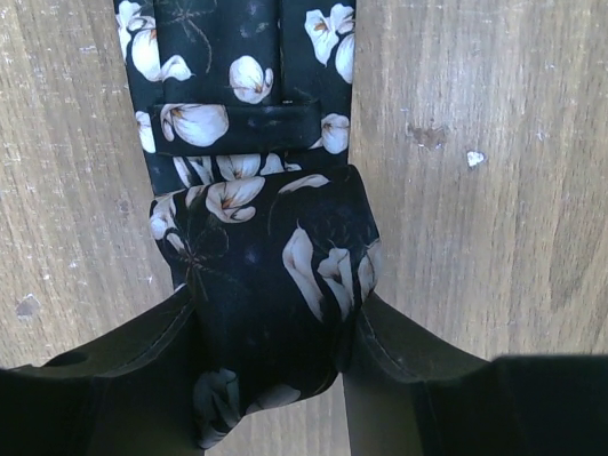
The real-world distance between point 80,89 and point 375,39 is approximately 9 cm.
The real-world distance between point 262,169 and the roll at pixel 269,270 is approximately 4 cm.
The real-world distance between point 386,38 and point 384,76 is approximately 1 cm.
